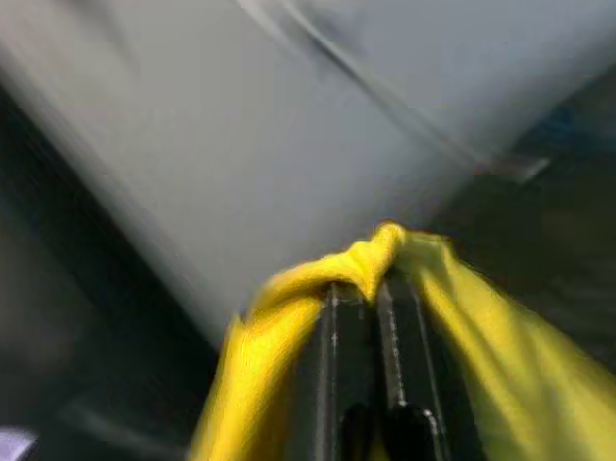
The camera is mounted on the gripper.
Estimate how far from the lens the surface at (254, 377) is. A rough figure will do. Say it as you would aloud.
Nine centimetres.
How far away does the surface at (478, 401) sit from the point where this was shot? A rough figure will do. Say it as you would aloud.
Eight centimetres.
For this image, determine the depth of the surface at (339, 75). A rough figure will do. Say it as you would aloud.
Forty-eight centimetres.
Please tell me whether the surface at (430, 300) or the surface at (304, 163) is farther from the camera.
The surface at (304, 163).
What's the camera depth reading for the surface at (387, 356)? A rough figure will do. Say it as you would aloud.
Seven centimetres.
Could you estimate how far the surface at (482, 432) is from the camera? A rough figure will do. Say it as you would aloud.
Eight centimetres.
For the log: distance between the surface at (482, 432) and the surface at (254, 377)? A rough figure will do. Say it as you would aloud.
Five centimetres.
